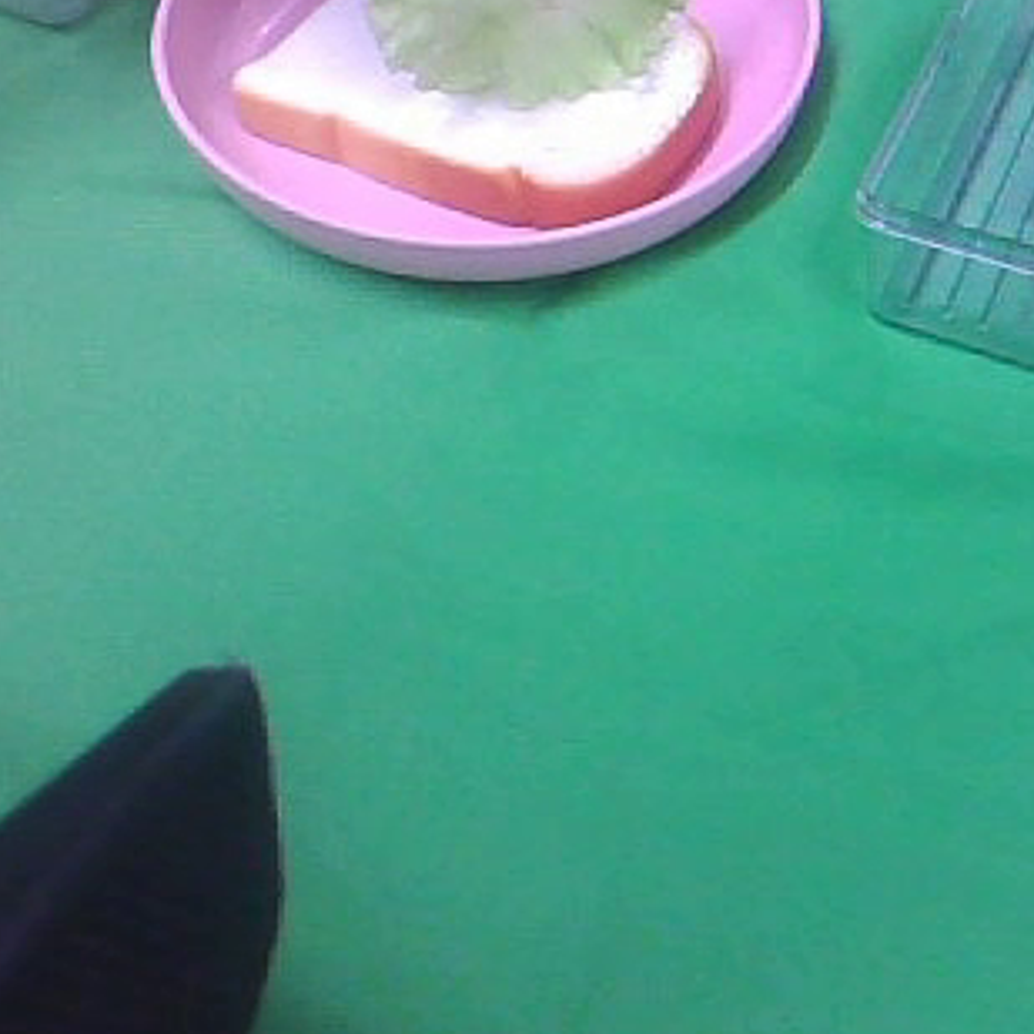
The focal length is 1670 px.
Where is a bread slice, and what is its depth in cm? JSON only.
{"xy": [570, 162], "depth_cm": 48.5}
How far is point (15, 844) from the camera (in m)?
0.091
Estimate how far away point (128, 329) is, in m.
0.473
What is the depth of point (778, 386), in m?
0.460
